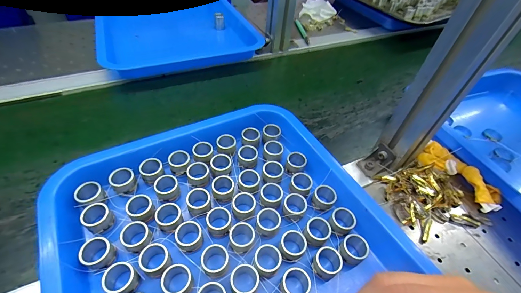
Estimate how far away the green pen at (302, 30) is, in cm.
63.5
